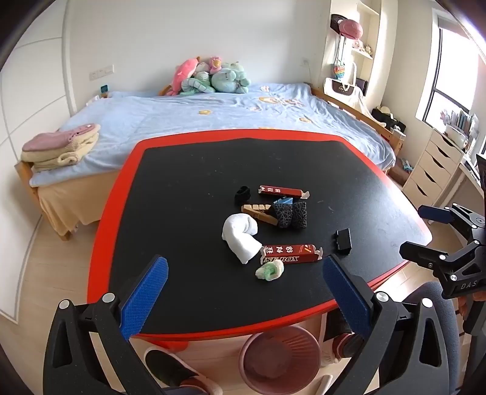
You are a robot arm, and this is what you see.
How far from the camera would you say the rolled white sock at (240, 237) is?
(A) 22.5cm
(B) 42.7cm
(A) 22.5cm
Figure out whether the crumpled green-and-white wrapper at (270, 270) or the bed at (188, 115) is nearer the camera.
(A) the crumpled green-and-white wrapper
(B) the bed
(A) the crumpled green-and-white wrapper
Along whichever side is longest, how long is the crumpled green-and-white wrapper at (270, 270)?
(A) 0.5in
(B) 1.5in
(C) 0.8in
(B) 1.5in
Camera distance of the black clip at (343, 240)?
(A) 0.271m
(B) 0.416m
(A) 0.271m
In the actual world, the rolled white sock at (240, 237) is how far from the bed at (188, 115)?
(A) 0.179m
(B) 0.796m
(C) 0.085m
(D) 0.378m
(B) 0.796m
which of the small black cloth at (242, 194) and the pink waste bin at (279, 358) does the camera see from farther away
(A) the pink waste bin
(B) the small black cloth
(A) the pink waste bin
